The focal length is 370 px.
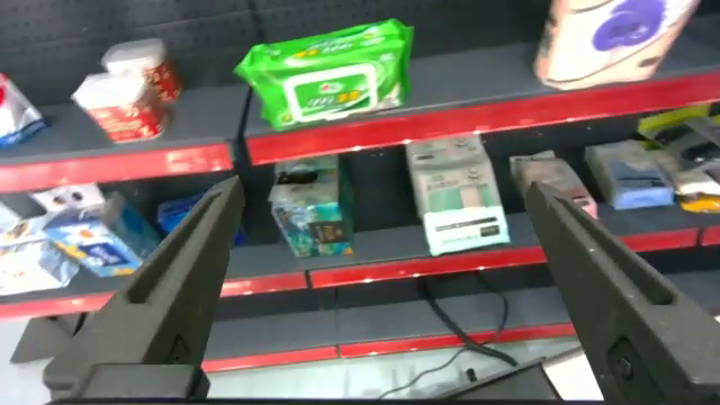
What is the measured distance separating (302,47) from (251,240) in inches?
21.08

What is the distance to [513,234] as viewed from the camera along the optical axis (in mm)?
831

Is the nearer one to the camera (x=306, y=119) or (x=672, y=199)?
(x=306, y=119)

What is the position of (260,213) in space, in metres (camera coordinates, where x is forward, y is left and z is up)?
(0.940, 0.254, -0.012)

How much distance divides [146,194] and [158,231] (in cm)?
11.9

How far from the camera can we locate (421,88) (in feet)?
1.810

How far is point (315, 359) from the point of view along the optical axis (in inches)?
42.11

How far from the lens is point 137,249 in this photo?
0.795 metres

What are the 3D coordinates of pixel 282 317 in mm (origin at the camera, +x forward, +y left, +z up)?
(1105, 232, -326)

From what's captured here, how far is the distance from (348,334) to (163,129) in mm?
752

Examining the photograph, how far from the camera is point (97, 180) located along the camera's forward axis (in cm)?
54.4

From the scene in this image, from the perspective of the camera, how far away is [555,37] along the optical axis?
48.6cm

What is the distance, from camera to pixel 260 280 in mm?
813

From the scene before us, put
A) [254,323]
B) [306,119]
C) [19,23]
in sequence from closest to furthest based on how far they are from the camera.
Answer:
[306,119] → [19,23] → [254,323]

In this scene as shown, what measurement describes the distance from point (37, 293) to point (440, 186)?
93.5 cm

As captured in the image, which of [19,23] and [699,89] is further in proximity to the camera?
[19,23]

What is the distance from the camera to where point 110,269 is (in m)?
0.810

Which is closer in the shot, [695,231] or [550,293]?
[695,231]

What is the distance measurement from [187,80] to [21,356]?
1.208m

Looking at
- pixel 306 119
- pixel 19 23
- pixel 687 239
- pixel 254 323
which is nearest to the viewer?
pixel 306 119

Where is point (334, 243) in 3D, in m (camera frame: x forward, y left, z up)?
(0.796, 0.056, -0.076)

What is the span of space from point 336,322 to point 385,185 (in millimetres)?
436

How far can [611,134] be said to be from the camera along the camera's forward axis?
0.945 meters
